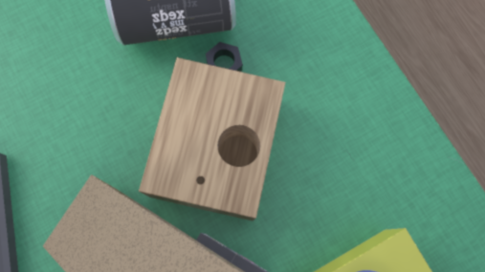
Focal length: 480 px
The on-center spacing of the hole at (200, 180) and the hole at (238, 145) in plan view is 42 mm.
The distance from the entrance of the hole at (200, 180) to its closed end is 10 mm.
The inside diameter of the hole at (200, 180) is 7 mm.
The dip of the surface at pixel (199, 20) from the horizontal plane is 67°.
